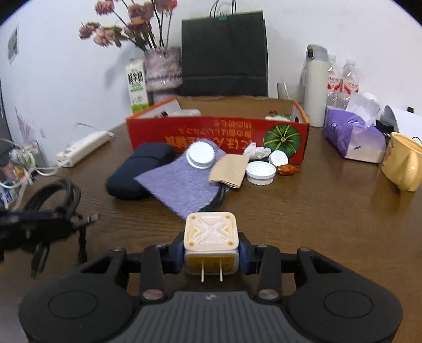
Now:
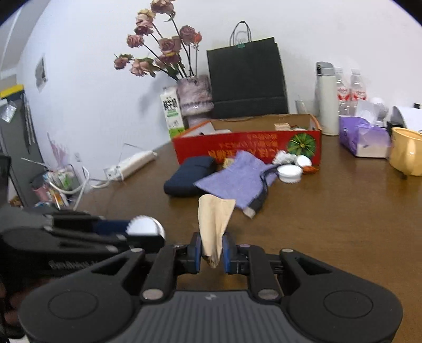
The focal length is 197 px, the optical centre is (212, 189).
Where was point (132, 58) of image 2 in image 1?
[99, 26]
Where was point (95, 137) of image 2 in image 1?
[59, 112]
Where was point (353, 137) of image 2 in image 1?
[344, 135]
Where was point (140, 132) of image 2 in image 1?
[103, 107]
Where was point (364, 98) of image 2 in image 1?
[356, 91]
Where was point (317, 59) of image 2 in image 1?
[309, 41]
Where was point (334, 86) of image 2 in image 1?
[325, 74]
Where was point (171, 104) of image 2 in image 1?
[136, 78]
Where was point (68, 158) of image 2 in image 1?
[33, 134]
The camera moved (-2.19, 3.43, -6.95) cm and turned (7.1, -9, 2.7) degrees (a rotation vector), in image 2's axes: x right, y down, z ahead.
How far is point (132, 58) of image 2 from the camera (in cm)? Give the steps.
Same point in image 1: (99, 26)
Lens distortion: too large to triangulate
Estimated depth ≈ 59.3 cm
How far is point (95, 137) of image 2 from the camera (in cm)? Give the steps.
Same point in image 1: (59, 112)
Lens distortion: too large to triangulate
Estimated depth ≈ 114.5 cm
